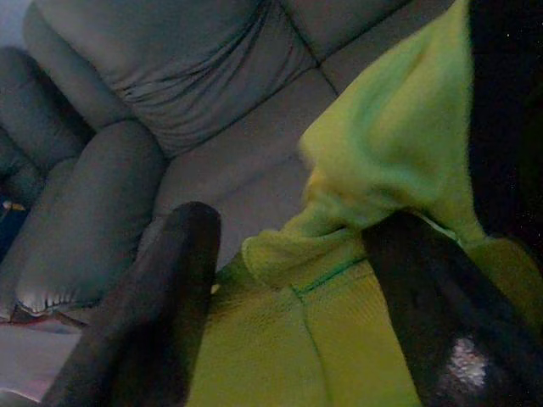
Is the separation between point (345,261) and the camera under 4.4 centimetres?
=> no
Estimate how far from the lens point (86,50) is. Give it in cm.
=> 89.1 centimetres
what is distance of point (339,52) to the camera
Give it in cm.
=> 86.1 centimetres
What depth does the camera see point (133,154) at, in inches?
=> 35.2 inches
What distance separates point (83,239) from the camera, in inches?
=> 27.1 inches
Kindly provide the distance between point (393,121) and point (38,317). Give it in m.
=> 0.797 metres
